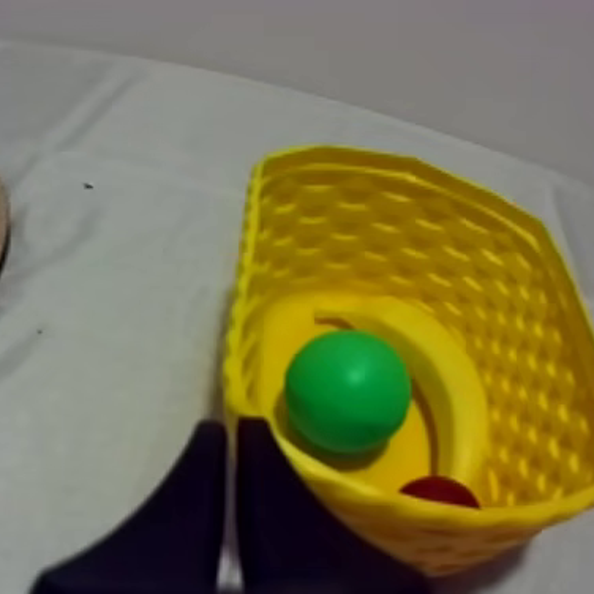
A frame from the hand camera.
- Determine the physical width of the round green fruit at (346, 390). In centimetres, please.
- Probably around 6.4 cm.
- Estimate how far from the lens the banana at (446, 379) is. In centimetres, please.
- The depth is 33.1 cm.
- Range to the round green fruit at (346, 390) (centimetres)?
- 28.5 cm, roughly.
